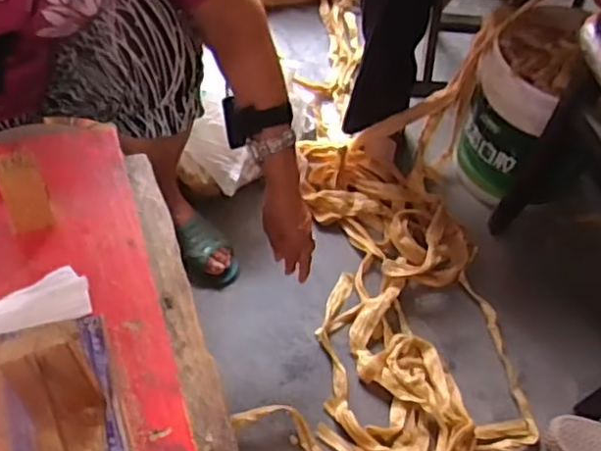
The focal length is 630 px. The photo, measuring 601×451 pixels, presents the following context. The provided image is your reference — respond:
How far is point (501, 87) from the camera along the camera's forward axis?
3.529 ft

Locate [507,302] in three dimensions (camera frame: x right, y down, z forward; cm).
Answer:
(35.2, 13.6, 110.0)

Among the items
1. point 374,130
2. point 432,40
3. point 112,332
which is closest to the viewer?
point 112,332

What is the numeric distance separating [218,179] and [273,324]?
0.821ft

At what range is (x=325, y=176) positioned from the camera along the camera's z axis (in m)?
1.15

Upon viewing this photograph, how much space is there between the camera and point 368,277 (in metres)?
1.05

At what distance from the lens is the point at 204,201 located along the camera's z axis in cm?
107.9

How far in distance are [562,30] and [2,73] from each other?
0.85 meters

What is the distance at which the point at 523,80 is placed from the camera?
101.8cm

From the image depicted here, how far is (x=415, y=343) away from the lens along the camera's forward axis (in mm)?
967

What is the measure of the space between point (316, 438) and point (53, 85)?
604 mm

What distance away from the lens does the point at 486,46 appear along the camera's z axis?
1.11m

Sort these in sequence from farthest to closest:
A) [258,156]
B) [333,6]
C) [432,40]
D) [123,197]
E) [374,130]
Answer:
[333,6] > [432,40] > [374,130] > [258,156] > [123,197]

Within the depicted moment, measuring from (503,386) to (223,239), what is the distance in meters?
0.49

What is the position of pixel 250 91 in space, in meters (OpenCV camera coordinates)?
(-0.065, -0.165, 0.815)

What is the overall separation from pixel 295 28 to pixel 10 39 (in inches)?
34.34

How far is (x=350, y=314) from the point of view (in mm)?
997

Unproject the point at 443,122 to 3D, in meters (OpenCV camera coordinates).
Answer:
(0.258, -0.184, 1.208)

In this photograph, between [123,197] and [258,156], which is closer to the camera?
[123,197]

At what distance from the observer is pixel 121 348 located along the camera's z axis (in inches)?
18.23

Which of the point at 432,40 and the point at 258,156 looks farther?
the point at 432,40

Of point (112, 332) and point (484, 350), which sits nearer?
point (112, 332)

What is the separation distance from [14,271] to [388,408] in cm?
59.8
